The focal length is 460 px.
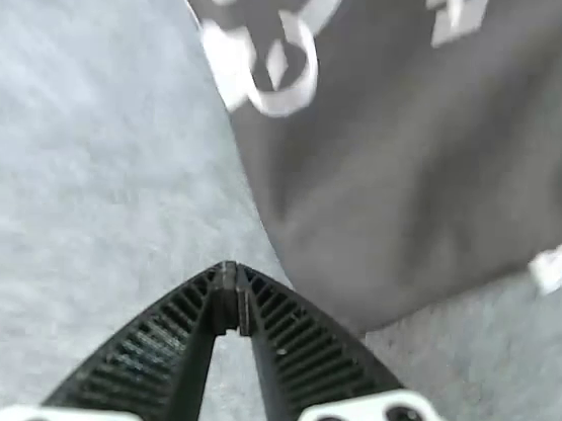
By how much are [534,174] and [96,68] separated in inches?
7.54

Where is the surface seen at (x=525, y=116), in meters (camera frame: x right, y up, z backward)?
(0.109, 0.042, -0.208)

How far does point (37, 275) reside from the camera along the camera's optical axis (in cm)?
17.9

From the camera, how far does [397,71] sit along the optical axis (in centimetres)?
19.7

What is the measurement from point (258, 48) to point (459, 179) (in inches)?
4.10

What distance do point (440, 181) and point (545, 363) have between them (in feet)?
0.33

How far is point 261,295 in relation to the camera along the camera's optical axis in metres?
0.12

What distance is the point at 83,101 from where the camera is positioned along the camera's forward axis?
6.88 inches

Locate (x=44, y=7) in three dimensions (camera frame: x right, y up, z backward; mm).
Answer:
(-89, 76, -169)

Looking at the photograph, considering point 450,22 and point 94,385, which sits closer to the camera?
point 94,385

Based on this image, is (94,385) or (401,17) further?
(401,17)

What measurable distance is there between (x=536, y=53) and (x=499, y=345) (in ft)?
0.43

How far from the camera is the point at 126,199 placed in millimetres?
182

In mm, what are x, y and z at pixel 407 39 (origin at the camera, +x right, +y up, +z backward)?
(54, 72, -196)

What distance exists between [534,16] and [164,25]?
0.16m

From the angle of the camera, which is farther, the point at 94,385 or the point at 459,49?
the point at 459,49

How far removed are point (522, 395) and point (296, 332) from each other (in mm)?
168

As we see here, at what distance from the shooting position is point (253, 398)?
0.20m

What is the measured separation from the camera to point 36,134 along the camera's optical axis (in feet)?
0.57

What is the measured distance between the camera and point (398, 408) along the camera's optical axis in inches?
3.10

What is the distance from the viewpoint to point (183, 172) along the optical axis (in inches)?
7.21
